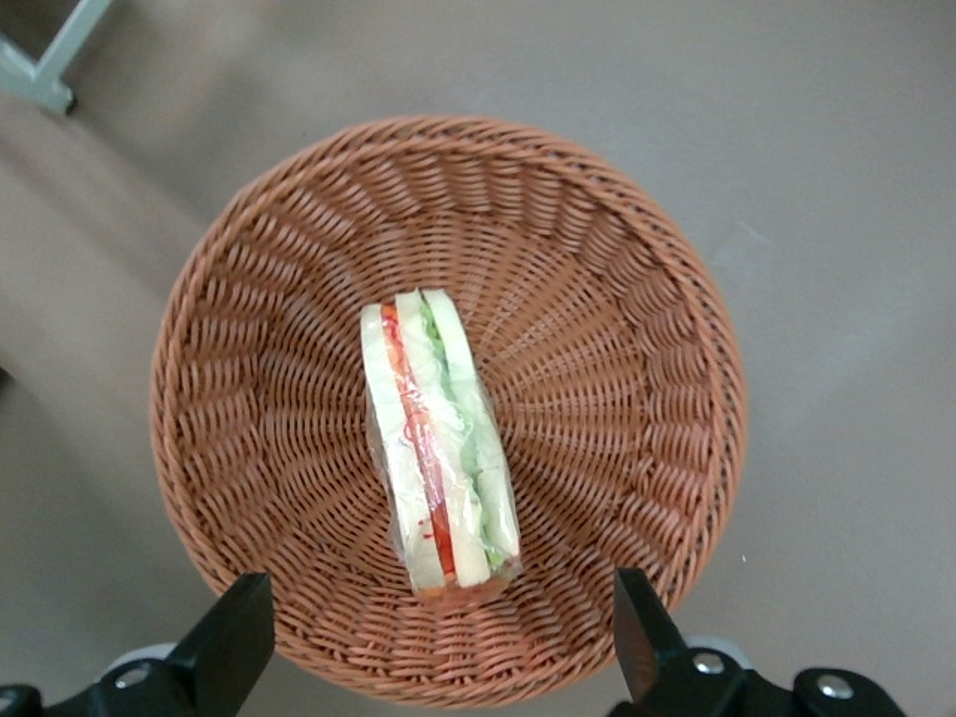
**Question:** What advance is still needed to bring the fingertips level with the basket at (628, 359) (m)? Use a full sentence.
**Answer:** The forward offset of the basket at (628, 359) from the gripper's fingertips along the tool axis is 0.162 metres.

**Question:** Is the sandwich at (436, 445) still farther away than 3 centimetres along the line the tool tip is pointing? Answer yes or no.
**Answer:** yes

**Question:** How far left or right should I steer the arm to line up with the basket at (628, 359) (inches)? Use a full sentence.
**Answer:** Measured left/right from the fingertips, the basket at (628, 359) sits 3.7 inches right.

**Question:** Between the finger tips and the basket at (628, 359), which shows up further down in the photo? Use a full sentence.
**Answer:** In the photo, the finger tips appear further down.

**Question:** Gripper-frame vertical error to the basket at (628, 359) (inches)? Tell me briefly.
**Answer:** Move the gripper 1.2 inches up.

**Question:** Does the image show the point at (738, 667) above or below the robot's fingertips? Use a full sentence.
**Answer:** The point at (738, 667) appears below the robot's fingertips in the image.

